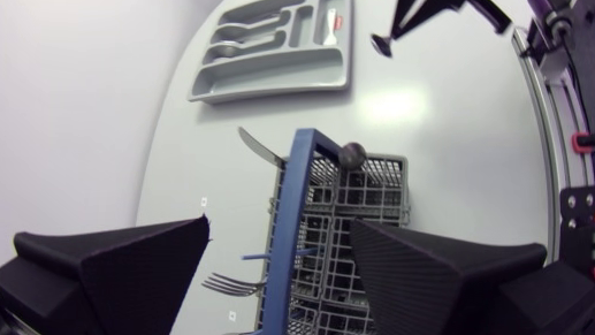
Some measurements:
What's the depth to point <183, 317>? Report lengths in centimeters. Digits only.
45.5
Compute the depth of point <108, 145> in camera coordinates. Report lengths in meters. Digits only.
0.550
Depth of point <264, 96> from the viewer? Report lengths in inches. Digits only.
20.2
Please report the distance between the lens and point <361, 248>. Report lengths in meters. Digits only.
0.095
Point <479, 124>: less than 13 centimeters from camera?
No
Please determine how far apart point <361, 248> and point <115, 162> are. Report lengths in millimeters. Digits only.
692
